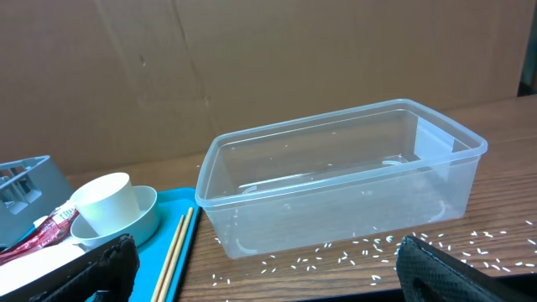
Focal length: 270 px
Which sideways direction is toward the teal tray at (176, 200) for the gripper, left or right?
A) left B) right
A
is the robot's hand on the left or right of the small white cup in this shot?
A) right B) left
A
